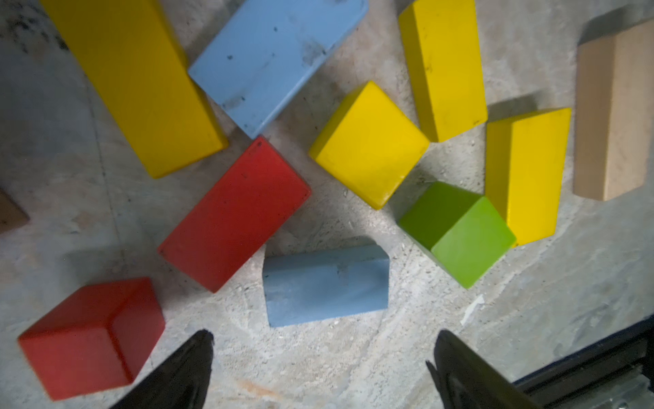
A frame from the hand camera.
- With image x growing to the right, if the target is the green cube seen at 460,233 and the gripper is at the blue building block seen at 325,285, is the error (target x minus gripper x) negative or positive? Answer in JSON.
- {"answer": "positive"}
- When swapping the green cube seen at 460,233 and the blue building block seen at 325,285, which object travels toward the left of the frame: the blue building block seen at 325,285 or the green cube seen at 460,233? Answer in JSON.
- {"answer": "the green cube"}
